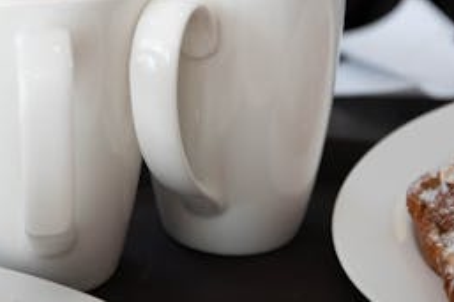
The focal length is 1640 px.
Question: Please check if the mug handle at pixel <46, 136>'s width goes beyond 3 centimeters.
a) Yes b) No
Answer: b

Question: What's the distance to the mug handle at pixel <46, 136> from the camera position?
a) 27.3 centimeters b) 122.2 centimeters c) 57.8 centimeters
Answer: c

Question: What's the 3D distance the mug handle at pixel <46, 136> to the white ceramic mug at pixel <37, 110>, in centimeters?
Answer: 1.1 centimeters

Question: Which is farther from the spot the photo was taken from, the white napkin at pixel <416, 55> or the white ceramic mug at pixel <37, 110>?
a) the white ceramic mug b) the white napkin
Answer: b

